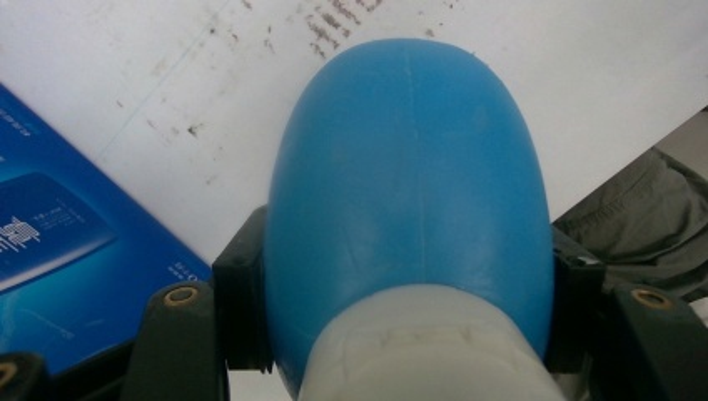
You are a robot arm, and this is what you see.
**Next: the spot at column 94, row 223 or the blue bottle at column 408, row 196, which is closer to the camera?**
The blue bottle at column 408, row 196

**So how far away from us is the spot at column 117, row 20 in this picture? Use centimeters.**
Approximately 26.2 centimeters

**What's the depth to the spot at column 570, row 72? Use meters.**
Approximately 0.266 meters

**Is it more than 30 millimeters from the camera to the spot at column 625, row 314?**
Yes

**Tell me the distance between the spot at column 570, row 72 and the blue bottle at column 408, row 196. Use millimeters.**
Approximately 264 millimeters

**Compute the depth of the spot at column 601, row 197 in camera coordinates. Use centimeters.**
Approximately 40.1 centimeters

